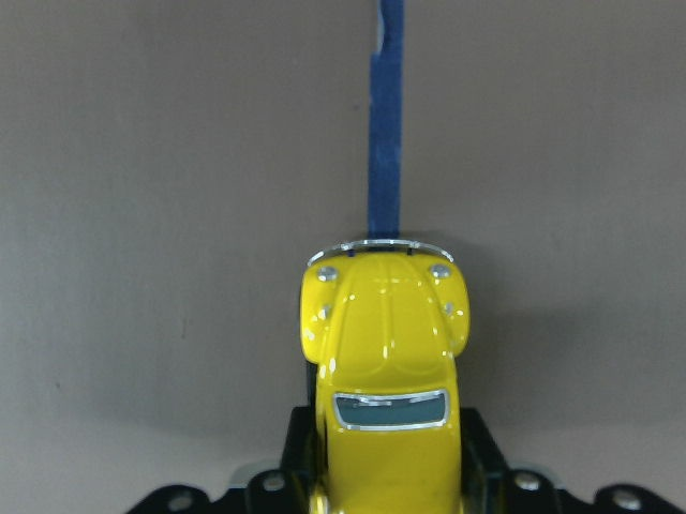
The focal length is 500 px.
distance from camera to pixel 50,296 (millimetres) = 157
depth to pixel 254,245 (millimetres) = 157
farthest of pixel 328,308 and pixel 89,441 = pixel 89,441
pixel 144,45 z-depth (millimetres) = 149
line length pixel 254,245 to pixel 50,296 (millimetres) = 66
